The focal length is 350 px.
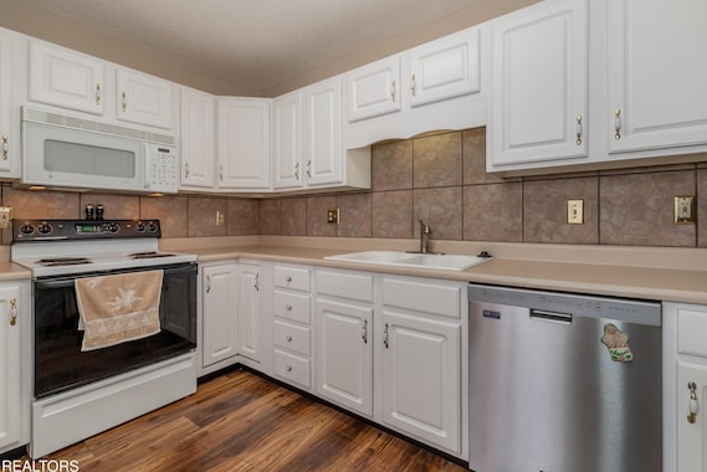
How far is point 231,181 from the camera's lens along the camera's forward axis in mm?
2756

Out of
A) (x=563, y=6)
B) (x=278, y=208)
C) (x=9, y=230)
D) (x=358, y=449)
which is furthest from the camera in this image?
(x=278, y=208)

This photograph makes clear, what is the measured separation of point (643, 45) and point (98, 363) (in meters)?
2.90

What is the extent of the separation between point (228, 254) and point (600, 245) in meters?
2.27

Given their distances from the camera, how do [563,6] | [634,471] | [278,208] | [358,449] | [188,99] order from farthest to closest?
[278,208] → [188,99] → [358,449] → [563,6] → [634,471]

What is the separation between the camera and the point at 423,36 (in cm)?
232

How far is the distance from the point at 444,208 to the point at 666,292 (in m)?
1.25

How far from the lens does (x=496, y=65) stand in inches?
64.6

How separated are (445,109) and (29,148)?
7.24ft

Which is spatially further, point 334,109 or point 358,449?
point 334,109

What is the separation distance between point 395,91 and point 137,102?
1.68 metres

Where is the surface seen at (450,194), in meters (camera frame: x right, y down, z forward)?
(0.62, -0.27, 2.17)

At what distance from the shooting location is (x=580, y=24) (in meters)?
1.42

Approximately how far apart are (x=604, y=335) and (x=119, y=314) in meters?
2.25

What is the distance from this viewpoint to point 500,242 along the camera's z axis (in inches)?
77.9

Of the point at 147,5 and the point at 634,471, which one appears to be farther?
the point at 147,5

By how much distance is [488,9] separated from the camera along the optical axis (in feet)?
6.70

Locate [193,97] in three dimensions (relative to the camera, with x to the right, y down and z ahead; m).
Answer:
(-1.18, -1.03, 2.57)

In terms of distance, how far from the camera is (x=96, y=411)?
6.16ft

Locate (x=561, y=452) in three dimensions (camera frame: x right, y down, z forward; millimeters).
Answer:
(771, 801, 1286)

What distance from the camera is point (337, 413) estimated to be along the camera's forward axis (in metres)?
2.05

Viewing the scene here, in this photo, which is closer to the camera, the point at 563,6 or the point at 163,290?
the point at 563,6

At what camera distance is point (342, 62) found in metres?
2.76
